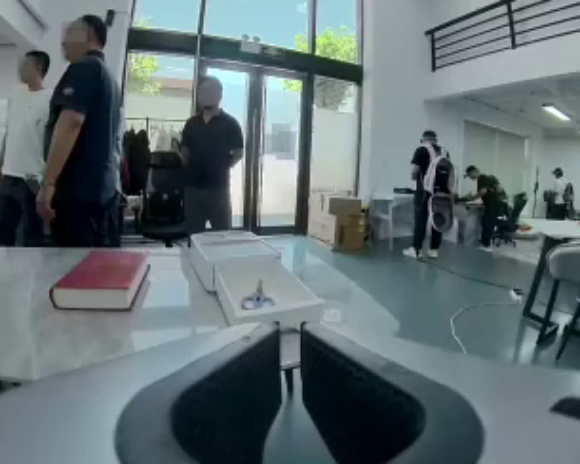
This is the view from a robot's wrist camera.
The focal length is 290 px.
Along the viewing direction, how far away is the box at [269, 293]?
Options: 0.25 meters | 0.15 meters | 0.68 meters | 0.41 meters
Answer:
0.68 meters
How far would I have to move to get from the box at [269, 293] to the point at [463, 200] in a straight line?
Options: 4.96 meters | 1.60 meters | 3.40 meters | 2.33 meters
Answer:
4.96 meters
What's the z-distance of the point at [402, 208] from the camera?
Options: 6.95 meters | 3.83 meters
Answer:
3.83 meters
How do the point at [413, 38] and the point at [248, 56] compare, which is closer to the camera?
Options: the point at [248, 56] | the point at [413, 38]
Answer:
the point at [248, 56]
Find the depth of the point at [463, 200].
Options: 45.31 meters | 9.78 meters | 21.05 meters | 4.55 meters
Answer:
4.55 meters
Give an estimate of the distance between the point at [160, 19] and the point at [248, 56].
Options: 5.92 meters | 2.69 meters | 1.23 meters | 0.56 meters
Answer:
1.23 meters
